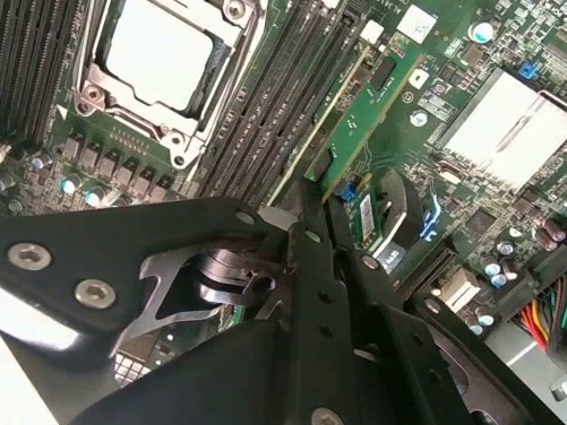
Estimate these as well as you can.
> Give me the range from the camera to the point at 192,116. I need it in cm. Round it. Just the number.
23
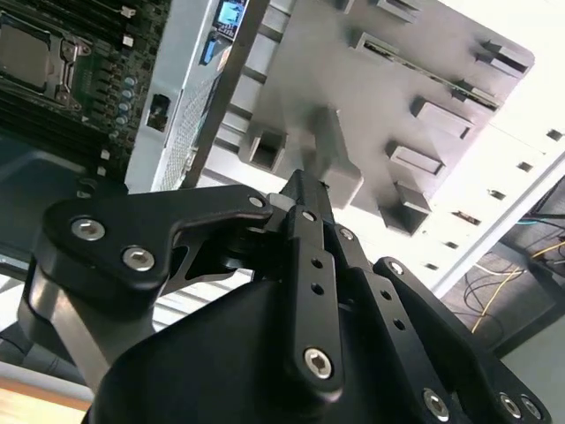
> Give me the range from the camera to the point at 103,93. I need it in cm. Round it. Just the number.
33
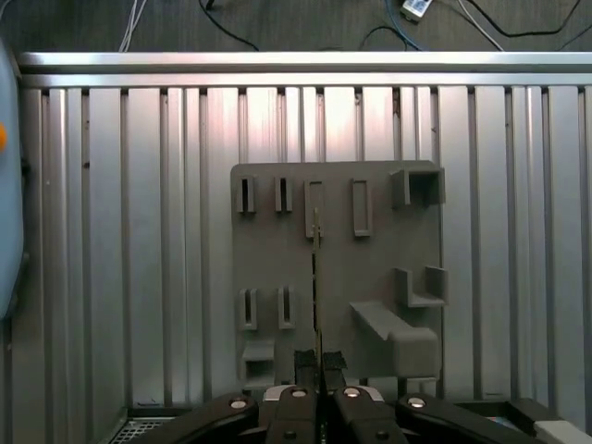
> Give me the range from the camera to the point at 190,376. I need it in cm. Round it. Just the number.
37
